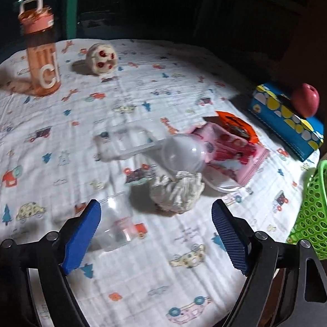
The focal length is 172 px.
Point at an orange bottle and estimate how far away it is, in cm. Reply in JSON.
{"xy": [40, 53], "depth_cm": 25.2}
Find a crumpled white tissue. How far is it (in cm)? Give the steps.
Location: (177, 191)
Edge pixels: (150, 198), (204, 187)
Span in pixels = √((204 - 150)² + (198 - 187)²) = 55 px
Actual span ≈ 6.4 cm
Depth = focal length · actual span / span in pixels = 172 · 6.4 / 55 = 20.0 cm
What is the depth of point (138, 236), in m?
0.19
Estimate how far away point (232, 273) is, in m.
0.17
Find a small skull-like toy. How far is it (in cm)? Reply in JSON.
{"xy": [102, 59], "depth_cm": 36.2}
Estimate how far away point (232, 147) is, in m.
0.23
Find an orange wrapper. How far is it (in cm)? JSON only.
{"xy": [236, 125], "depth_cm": 31.5}
